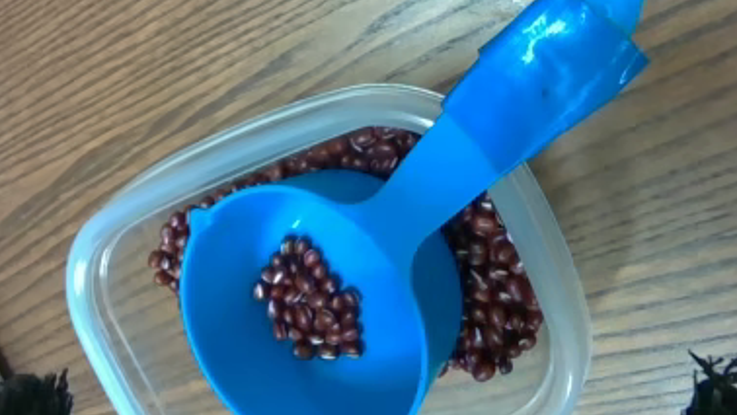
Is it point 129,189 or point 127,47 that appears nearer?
point 129,189

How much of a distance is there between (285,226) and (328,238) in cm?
1.5

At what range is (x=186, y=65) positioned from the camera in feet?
0.842

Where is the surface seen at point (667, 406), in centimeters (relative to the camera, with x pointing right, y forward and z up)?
(11.3, 23.8, -7.5)

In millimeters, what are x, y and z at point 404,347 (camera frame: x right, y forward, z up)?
(12, 211, -46)

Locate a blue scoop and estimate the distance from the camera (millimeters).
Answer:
[349, 326], 223 millimeters

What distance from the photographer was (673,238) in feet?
0.717

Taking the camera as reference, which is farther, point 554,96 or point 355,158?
point 355,158

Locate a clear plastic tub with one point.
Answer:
(552, 398)

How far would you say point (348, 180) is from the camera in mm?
183

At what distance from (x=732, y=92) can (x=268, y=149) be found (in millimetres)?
148

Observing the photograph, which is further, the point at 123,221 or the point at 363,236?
the point at 123,221

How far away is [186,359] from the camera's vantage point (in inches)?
10.37

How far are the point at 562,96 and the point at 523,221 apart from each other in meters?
0.035

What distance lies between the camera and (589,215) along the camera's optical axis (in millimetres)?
225

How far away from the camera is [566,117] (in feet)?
0.453

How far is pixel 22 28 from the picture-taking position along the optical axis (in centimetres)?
27.6

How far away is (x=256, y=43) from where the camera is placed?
9.60 inches

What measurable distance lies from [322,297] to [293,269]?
0.046 ft
